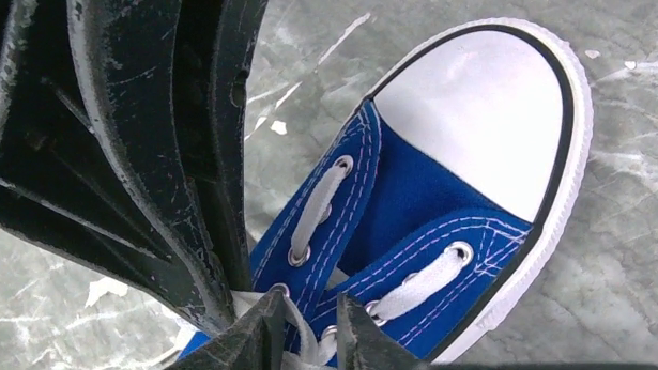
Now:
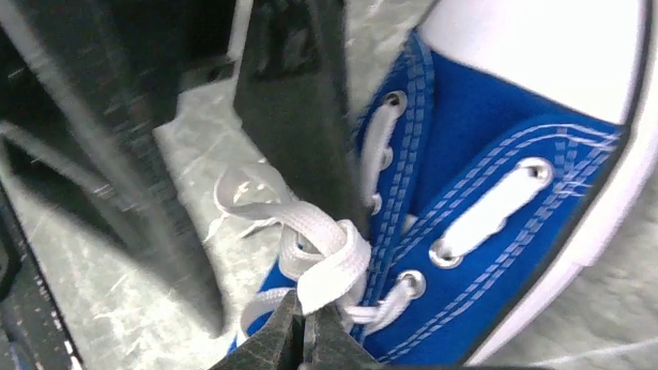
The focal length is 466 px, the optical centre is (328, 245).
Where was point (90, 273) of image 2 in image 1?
out of view
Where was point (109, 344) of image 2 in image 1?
[11, 351]
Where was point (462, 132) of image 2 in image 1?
[402, 208]
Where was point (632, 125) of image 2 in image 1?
[541, 225]
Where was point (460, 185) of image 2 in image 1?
[396, 256]
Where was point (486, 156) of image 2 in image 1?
[424, 234]
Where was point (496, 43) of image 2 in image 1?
[440, 136]
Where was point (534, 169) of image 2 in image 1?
[460, 251]
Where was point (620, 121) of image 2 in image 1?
[533, 220]
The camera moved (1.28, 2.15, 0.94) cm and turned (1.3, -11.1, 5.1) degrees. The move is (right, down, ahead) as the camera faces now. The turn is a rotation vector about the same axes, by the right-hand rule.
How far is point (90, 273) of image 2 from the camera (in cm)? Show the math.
Same point in image 1: out of view, so can't triangulate
Depth ≈ 31.8 cm
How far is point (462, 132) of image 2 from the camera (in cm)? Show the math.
Same point in image 1: (402, 208)
Lens distortion: small
With the camera's turn undone = (402, 208) rotated by (-1.3, 11.1, -5.1) degrees = (495, 206)
Disparity in y = 206 - 132 = 74 px
Pixels from centre = 206 - 245 = -39 px
Depth = (focal length * move down - pixels from centre * move ahead) / disparity = (466 * 2.15 - (-39) * 0.94) / 74 = (1001.9 - (-36.66)) / 74 = 1038.56 / 74 = 14.0 cm
